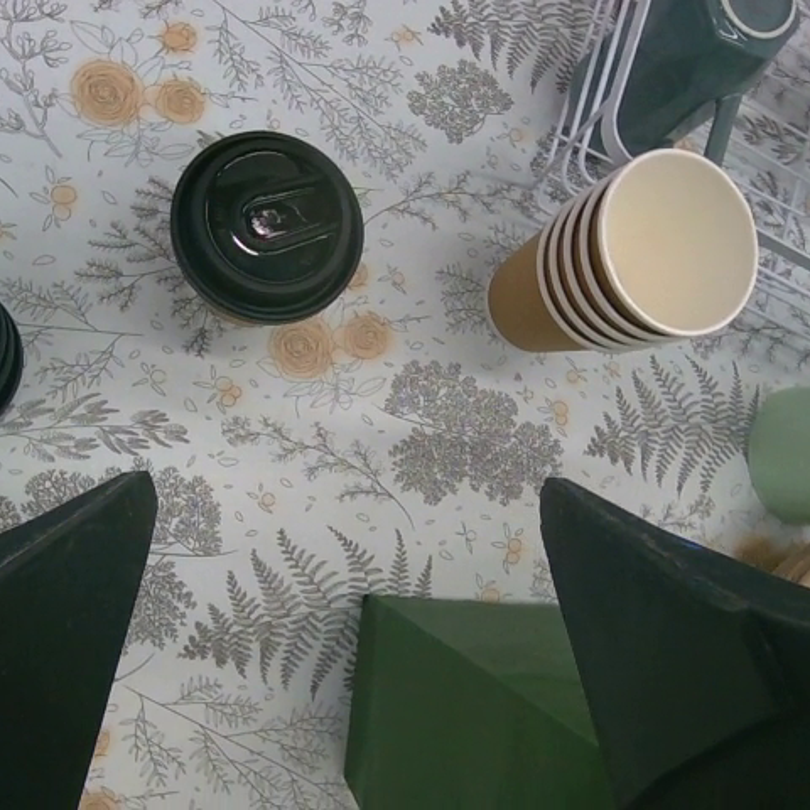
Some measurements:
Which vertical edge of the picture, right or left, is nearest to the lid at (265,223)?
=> Left.
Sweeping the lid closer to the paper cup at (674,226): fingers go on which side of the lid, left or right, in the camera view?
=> Left.
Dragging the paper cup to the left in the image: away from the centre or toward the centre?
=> Toward the centre.
